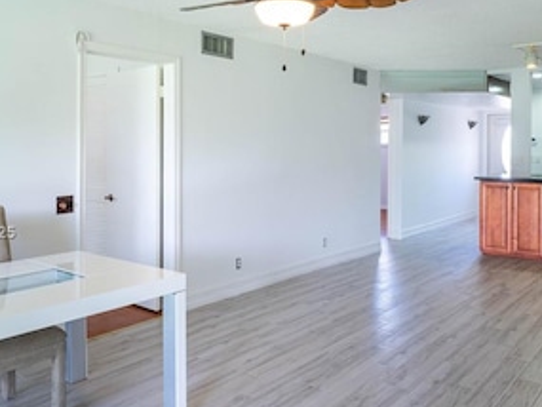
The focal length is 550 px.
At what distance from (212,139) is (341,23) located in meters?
1.53

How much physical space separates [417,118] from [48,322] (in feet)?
23.7

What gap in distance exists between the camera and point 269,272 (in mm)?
5709

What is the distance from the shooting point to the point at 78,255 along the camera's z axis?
348 cm

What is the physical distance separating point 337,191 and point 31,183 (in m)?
3.47

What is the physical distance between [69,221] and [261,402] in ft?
6.93

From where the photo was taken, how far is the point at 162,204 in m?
4.94

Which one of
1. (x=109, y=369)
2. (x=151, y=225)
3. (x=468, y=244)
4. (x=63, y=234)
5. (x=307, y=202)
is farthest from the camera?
(x=468, y=244)

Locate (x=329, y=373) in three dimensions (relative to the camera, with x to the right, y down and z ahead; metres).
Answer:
(0.37, 1.04, 3.26)

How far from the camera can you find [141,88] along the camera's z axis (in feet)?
16.9

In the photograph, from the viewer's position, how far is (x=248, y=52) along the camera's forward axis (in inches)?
214

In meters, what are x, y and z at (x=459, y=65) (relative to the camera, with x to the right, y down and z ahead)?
(2.34, -1.71, 6.53)

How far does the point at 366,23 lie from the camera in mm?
4641

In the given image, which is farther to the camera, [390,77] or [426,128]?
[426,128]

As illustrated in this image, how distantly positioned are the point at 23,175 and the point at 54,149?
270 millimetres

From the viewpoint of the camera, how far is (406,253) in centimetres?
707

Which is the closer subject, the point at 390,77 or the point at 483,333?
the point at 483,333

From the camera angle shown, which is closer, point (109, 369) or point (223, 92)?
point (109, 369)

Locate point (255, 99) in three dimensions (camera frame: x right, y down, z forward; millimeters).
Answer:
(-97, -998, 5516)

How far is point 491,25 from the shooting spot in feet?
14.7

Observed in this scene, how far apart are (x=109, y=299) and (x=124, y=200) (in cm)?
293

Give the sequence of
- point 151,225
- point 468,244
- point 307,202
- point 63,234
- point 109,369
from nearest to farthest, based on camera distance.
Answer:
point 109,369 < point 63,234 < point 151,225 < point 307,202 < point 468,244

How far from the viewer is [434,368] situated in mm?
3219
